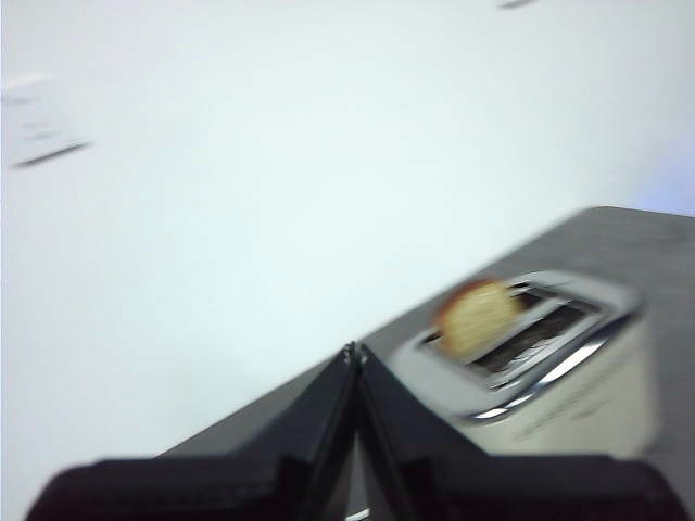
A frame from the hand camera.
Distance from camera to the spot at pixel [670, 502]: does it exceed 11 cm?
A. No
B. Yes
A.
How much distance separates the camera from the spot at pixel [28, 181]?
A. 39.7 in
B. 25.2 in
B.
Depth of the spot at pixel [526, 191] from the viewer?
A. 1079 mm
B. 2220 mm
A.
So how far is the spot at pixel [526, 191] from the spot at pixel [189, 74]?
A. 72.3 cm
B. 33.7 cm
A.
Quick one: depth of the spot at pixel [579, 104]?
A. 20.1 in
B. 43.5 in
B.
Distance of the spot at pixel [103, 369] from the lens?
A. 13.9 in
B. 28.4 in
B.
